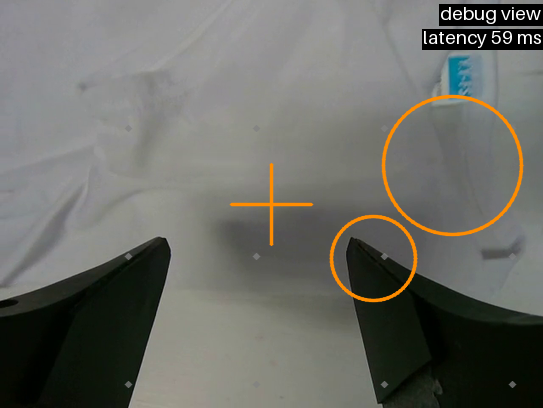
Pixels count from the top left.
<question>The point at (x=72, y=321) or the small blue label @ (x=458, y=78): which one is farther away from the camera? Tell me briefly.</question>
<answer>Probably the small blue label @ (x=458, y=78).</answer>
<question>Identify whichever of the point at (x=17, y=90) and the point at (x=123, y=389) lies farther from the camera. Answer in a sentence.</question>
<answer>The point at (x=17, y=90) is further.</answer>
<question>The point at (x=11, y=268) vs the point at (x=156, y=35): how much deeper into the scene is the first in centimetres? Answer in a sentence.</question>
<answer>Depth difference is 8.3 centimeters.</answer>
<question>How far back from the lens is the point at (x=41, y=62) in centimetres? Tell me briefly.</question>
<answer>21.6 centimeters, roughly.</answer>
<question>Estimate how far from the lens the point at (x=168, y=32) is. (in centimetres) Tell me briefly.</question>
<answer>Estimated at 19.1 centimeters.</answer>
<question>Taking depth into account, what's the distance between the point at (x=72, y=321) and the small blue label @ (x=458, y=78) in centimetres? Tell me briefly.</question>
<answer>~18.9 centimeters</answer>
